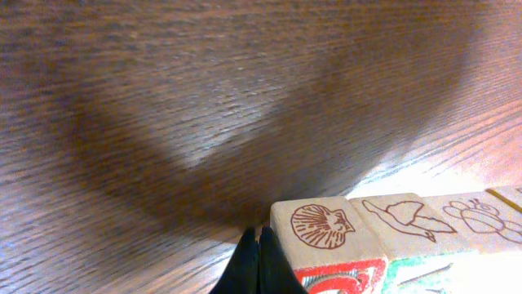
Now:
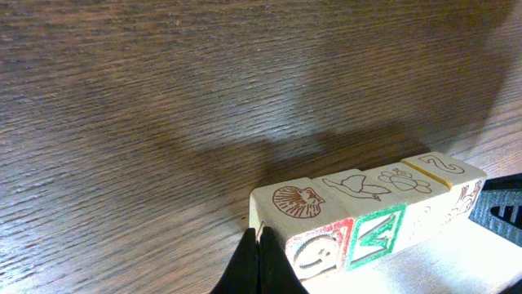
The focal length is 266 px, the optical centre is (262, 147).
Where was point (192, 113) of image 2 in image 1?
[158, 149]
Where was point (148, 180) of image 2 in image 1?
[100, 236]
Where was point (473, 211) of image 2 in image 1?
hidden
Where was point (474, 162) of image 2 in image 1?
hidden
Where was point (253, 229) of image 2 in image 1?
on the gripper
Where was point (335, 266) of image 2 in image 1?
out of view
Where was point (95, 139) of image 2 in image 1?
[17, 194]
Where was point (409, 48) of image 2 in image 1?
[397, 63]
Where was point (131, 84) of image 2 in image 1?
[71, 117]
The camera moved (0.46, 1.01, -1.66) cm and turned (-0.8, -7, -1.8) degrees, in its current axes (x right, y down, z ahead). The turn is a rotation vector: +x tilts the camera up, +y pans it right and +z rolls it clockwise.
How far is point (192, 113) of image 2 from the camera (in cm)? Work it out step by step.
Same point in image 1: (158, 149)
Lens distortion: small
Corrected for the turn = (158, 149) rotated by (0.8, 7, 1.8) degrees = (194, 143)
Shift in y = 143 - 113 = 30 px
Pixels from centre = 143 - 147 = -4 px
Depth = (focal length * move down - pixels from centre * move ahead) / shift = (266 * 1.01 - (-4) * (-1.66)) / 30 = (268.66 - 6.64) / 30 = 262.02 / 30 = 8.7 cm
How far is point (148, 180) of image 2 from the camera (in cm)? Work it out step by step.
Same point in image 1: (100, 236)
Lens distortion: small
Corrected for the turn = (100, 236) rotated by (0.8, 7, 1.8) degrees = (140, 222)
Shift in y = 222 - 180 = 42 px
Pixels from centre = 222 - 147 = 75 px
Depth = (focal length * move down - pixels from centre * move ahead) / shift = (266 * 1.01 - 75 * (-1.66)) / 42 = (268.66 - (-124.5)) / 42 = 393.16 / 42 = 9.4 cm
